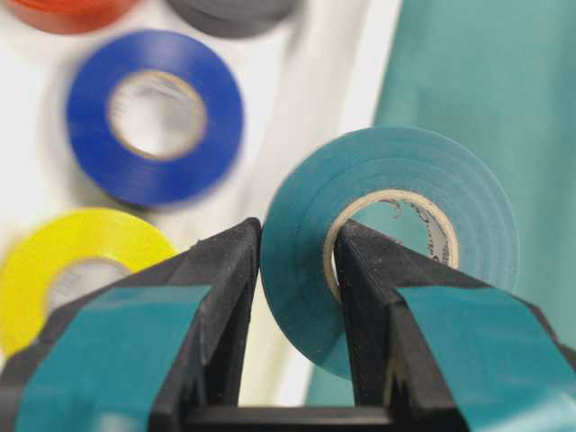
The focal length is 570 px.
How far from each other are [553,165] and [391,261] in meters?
0.203

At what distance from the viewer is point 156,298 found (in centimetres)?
9.0

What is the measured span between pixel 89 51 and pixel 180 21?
47mm

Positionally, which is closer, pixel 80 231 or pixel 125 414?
pixel 125 414

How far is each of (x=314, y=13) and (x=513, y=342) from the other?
0.744 ft

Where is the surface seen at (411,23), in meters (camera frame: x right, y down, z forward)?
(0.065, -0.092, 0.279)

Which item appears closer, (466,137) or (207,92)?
(207,92)

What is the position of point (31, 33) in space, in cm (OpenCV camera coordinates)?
(-10.9, -7.9, 25.2)

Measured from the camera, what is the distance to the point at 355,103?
0.723 feet

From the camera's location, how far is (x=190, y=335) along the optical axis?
0.080 metres

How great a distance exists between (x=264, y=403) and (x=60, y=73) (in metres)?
0.164

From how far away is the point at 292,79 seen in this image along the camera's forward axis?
10.33 inches

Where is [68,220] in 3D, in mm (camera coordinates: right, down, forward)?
(-81, 3, 221)

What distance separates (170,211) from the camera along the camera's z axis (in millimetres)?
243

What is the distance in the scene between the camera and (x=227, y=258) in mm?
119

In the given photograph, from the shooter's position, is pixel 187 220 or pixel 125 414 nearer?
pixel 125 414

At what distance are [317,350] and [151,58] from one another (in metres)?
0.151

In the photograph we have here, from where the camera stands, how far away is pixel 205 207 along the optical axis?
0.246 metres

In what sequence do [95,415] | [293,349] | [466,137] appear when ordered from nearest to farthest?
[95,415] → [293,349] → [466,137]

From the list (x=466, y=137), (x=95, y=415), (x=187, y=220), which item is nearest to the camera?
(x=95, y=415)

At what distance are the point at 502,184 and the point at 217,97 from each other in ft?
0.455

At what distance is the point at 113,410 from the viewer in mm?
67

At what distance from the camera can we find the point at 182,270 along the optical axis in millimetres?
116
